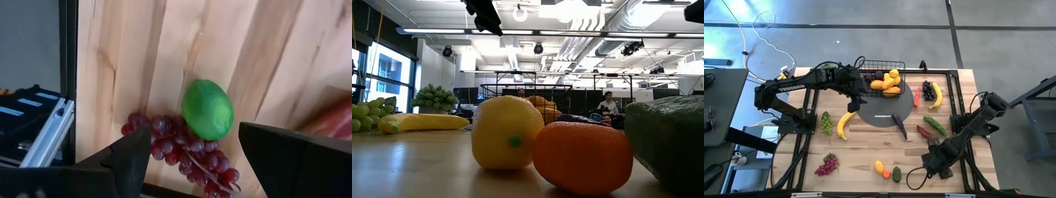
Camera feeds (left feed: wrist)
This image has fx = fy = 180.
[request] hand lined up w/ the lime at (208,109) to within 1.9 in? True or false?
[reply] True.
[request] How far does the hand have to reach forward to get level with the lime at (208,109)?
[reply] 57 mm.
